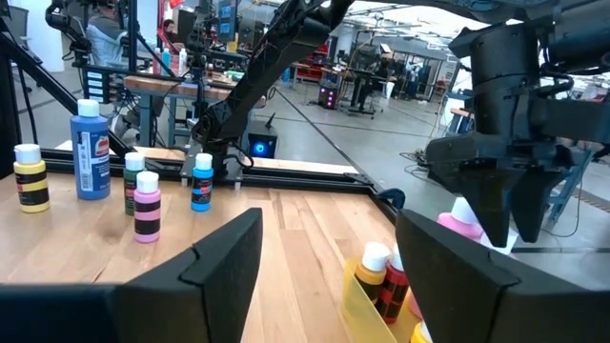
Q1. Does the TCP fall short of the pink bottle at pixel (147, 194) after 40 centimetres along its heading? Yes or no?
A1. No.

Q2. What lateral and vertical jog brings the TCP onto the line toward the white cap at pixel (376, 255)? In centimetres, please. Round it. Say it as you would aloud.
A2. Right: seven centimetres / down: fifteen centimetres.

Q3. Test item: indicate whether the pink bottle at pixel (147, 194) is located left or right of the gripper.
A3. Left.

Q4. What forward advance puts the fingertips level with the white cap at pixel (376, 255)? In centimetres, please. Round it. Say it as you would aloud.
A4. Nineteen centimetres.

